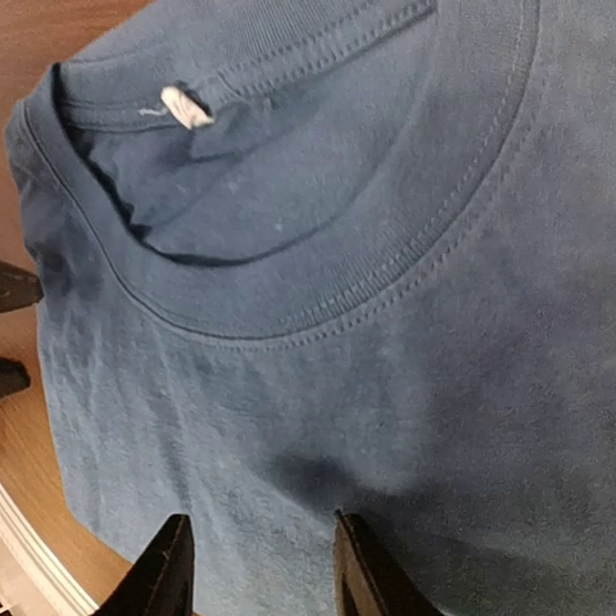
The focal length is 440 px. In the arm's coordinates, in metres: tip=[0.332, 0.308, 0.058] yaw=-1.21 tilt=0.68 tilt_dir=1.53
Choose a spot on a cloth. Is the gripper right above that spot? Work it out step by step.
Cloth: pixel (366, 294)
Going straight down, the gripper lands at: (296, 510)
Error right in the picture ≈ 0.014 m
Error up in the picture ≈ 0.057 m
Picture right, in the arm's axes = (cos(yaw), sin(yaw)) = (cos(-1.21), sin(-1.21)) = (0.353, -0.936)
Picture up, in the arm's axes = (-sin(yaw), cos(yaw)) = (0.936, 0.353)
Move = error right · picture right + error up · picture up = 0.014 · (0.353, -0.936) + 0.057 · (0.936, 0.353) = (0.058, 0.007) m
Target = tip + move = (0.332, 0.308) + (0.058, 0.007) = (0.390, 0.315) m
Length of the move = √(0.058² + 0.007²) = 0.058 m
Lined up (within 0.02 m)? 0.058 ≥ 0.02, so no
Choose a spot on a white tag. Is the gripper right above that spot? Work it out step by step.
White tag: pixel (191, 116)
Going straight down, the gripper lands at: (296, 510)
Error right in the picture ≈ -0.037 m
Error up in the picture ≈ 0.103 m
Picture right, in the arm's axes = (cos(yaw), sin(yaw)) = (cos(-1.21), sin(-1.21)) = (0.353, -0.936)
Picture up, in the arm's axes = (-sin(yaw), cos(yaw)) = (0.936, 0.353)
Move = error right · picture right + error up · picture up = -0.037 · (0.353, -0.936) + 0.103 · (0.936, 0.353) = (0.083, 0.071) m
Target = tip + move = (0.332, 0.308) + (0.083, 0.071) = (0.415, 0.379) m
Length of the move = √(0.083² + 0.071²) = 0.109 m
Lined up (within 0.02 m)? 0.109 ≥ 0.02, so no
